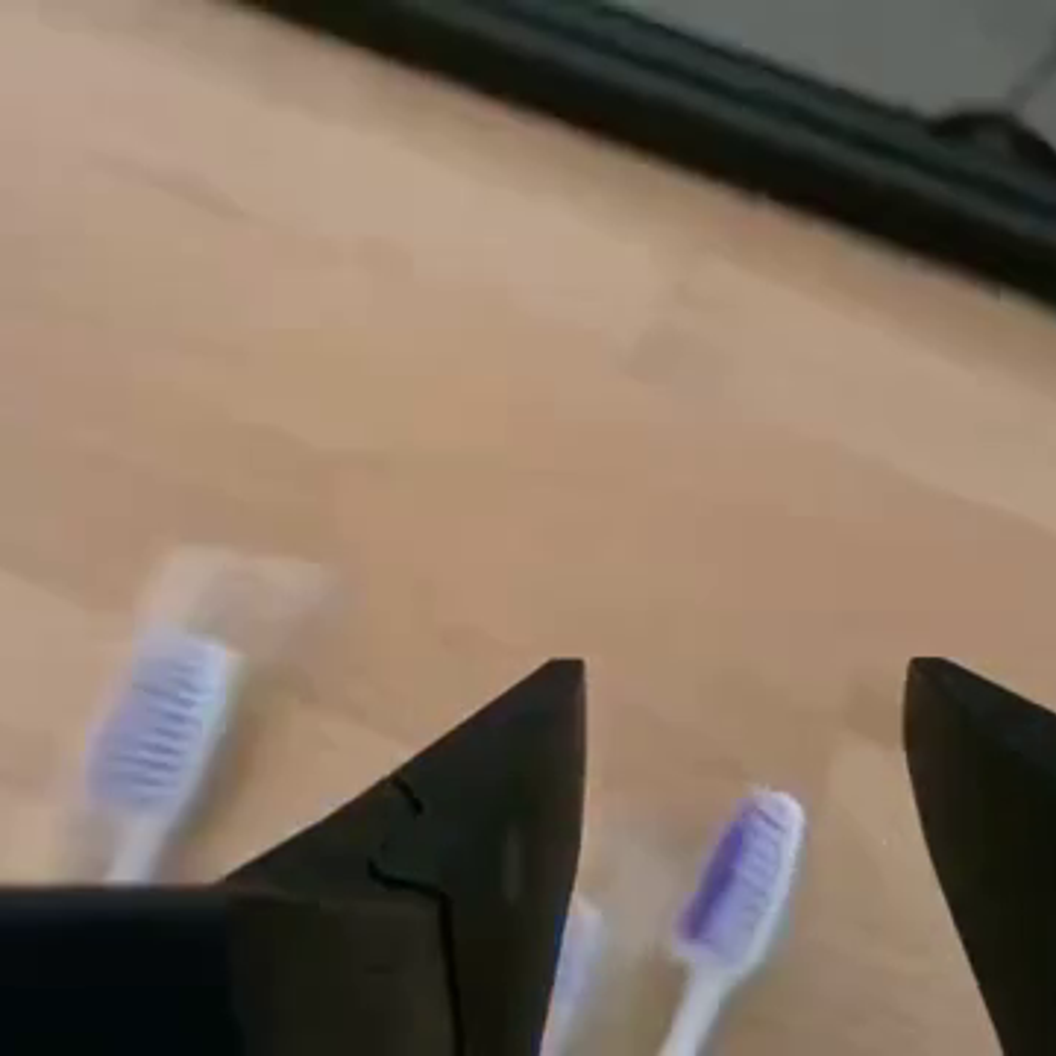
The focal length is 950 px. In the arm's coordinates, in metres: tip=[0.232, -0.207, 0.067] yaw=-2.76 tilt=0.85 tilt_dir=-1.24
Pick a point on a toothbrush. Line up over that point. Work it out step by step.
Toothbrush: at (737, 907)
Going straight down, the gripper lands at: (688, 818)
Offset right in the picture ≈ 0.009 m
Offset up in the picture ≈ -0.015 m
Picture right, in the arm's axes = (cos(yaw), sin(yaw)) = (cos(-2.76), sin(-2.76)) = (-0.928, -0.372)
Picture up, in the arm's axes = (-sin(yaw), cos(yaw)) = (0.372, -0.928)
Move = offset right * picture right + offset up * picture up = 0.009 * (-0.928, -0.372) + (-0.015) * (0.372, -0.928) = (-0.014, 0.011) m
Target = tip + move = (0.232, -0.207) + (-0.014, 0.011) = (0.218, -0.196) m
Length of the move = sqrt((-0.014)^2 + 0.011^2) = 0.018 m
Lined up already (within 0.02 m)? 0.018 < 0.02, so yes
